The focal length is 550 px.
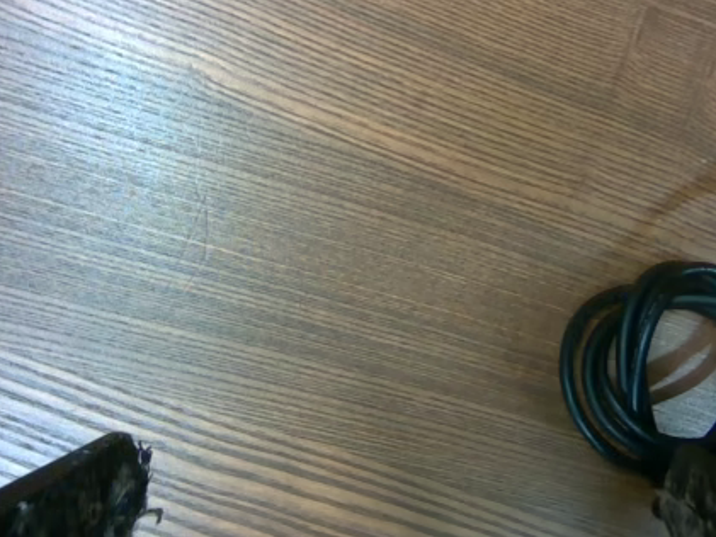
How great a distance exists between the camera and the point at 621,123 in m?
0.224

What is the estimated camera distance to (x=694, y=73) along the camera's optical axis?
0.223 m

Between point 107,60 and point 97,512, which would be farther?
point 107,60

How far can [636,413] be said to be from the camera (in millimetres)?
215

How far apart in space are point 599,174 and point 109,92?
198 mm

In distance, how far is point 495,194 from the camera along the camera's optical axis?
0.224m

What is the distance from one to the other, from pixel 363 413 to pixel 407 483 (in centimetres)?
3.6

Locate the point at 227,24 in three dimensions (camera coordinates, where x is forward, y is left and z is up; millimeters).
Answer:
(220, 50, 95)

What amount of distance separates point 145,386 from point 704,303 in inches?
9.07

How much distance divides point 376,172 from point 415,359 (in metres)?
0.078

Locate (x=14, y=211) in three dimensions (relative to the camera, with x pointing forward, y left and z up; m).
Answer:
(0.222, 0.130, 0.022)

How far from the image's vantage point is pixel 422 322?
8.92 inches

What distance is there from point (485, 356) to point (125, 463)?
0.533ft

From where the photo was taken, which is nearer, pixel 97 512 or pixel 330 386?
pixel 97 512

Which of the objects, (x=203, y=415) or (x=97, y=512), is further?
(x=203, y=415)

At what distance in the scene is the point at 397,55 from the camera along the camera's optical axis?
0.725ft

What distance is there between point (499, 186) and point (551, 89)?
0.046 metres

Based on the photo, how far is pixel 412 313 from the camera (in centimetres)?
22.6

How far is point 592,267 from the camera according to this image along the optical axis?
227 mm

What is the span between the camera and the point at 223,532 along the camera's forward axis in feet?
0.755

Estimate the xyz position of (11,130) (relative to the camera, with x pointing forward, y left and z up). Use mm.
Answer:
(220, 130, 52)
